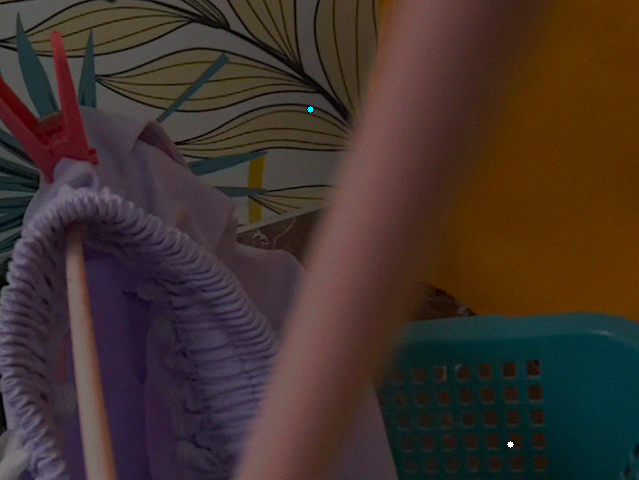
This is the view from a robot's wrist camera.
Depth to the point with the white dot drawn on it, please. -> 38 cm
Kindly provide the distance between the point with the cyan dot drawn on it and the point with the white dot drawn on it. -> 42 cm
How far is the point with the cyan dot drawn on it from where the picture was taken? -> 72 cm
